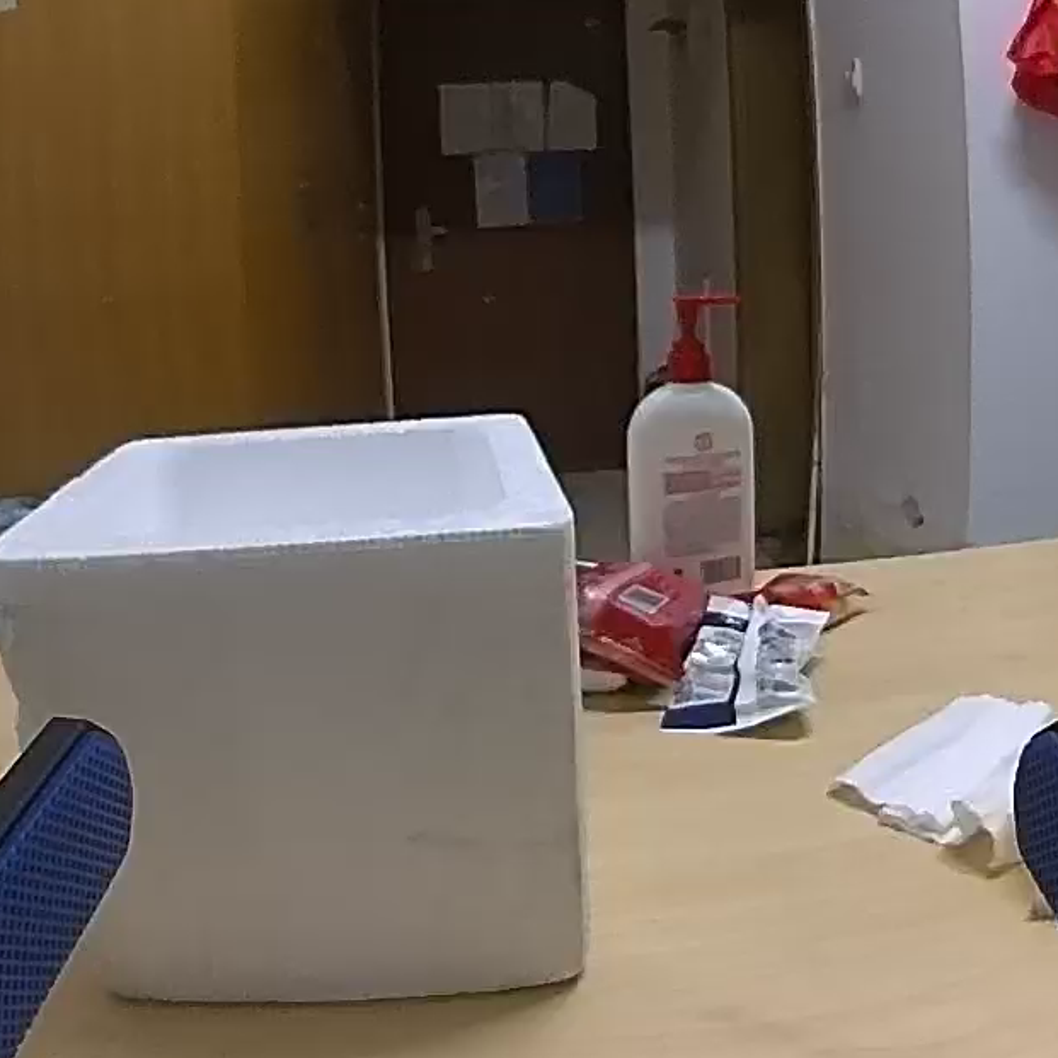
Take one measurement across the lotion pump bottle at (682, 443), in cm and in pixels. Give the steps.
Actual span ≈ 7.9 cm
Endpoints: (625, 445), (753, 442)
Apparent span = √((753 - 625)² + (445 - 442)²) = 128 px
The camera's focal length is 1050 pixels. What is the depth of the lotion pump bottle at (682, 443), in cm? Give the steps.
Distance = focal length × actual span / apparent span = 1050 × 7.9 / 128 = 64.8 cm
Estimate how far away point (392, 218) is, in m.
4.231
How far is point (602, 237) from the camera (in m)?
4.319
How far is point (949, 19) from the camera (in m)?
1.731
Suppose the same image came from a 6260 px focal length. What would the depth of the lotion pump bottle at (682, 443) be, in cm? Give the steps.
Distance = focal length × actual span / apparent span = 6260 × 7.9 / 128 = 386.4 cm
